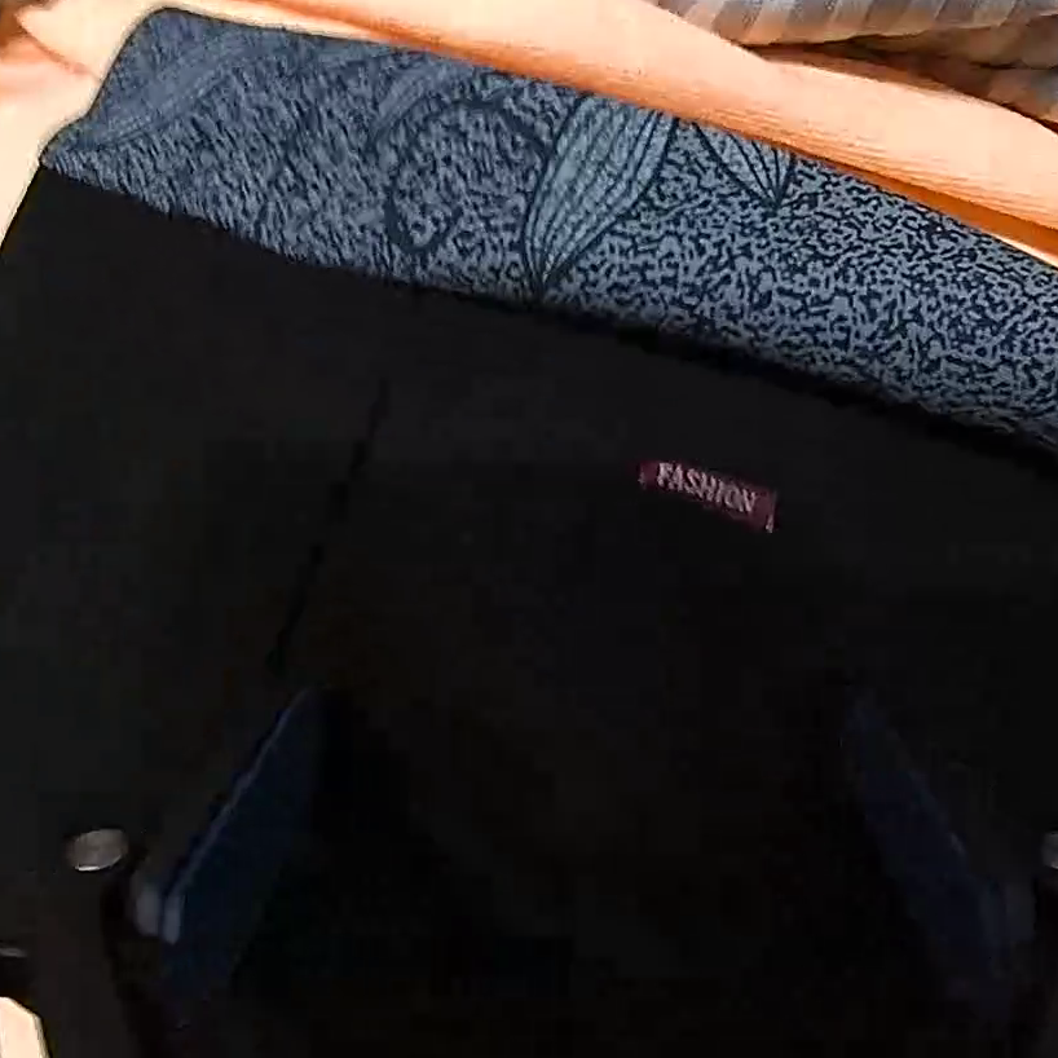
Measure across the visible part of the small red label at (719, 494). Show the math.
Actual size: about 2.3 cm
Edges: (641, 468), (774, 513)
Size in the image = sqrt((774 - 641)^2 + (513 - 468)^2) = 140 px
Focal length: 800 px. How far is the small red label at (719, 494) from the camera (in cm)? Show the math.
Distance from the camera = focal length * actual size / size in the image = 800 * 2.3 / 140 = 13.1 cm
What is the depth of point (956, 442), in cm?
12.8
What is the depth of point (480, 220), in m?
0.14
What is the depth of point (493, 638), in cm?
12.4
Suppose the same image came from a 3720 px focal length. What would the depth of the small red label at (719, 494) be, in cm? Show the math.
Distance from the camera = focal length * actual size / size in the image = 3720 * 2.3 / 140 = 61.1 cm
